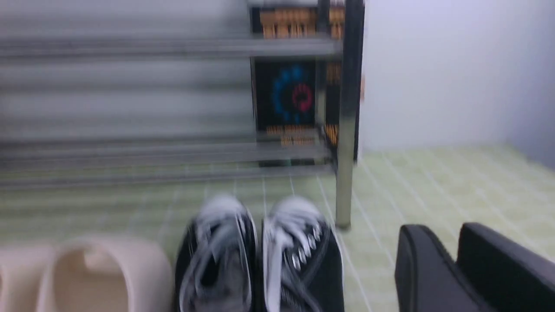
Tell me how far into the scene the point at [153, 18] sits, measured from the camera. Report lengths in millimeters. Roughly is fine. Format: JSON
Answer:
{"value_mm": 743}
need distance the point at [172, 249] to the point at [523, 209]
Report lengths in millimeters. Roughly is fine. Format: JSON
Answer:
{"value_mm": 533}
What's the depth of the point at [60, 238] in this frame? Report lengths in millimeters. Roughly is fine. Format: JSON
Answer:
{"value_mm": 592}
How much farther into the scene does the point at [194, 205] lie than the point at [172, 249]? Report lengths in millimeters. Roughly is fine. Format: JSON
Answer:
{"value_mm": 133}
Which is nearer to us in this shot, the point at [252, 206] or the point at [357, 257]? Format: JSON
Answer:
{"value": "point at [357, 257]"}
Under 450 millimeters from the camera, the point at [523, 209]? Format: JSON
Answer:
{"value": false}
